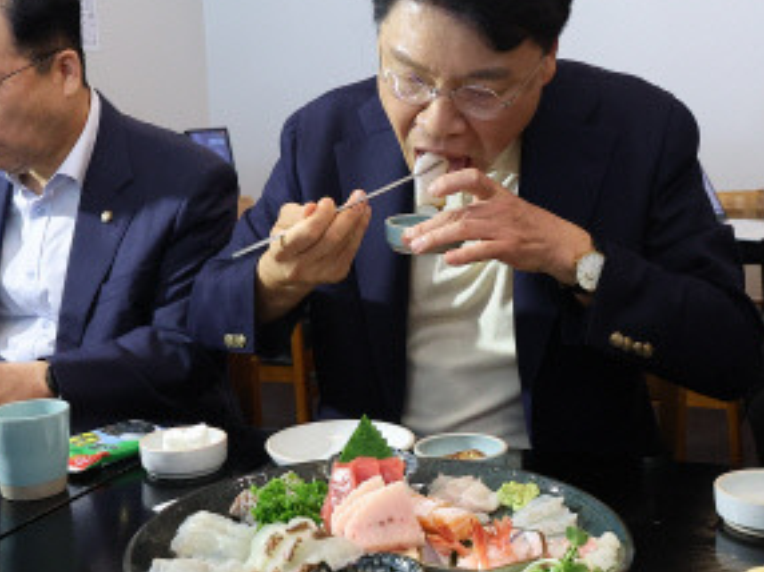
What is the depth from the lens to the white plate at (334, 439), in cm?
138.3
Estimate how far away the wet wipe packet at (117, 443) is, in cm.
142.7
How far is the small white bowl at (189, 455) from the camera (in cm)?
133.0
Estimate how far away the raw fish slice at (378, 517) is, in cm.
95.9
